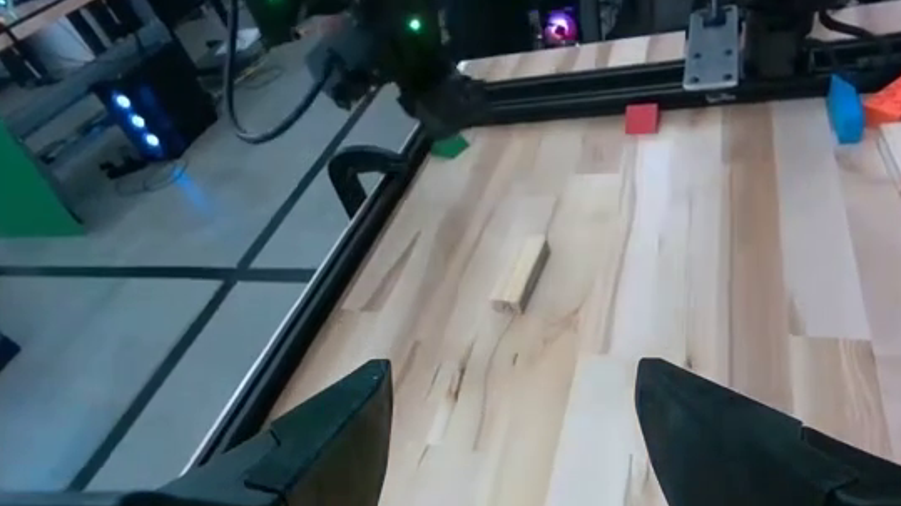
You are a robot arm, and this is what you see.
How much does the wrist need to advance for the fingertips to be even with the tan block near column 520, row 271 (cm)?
32.5
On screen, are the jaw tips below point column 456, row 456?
no
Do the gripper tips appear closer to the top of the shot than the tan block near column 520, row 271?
no
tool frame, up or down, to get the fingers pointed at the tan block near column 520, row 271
down
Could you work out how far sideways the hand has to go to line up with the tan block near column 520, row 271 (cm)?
3.5 to the right
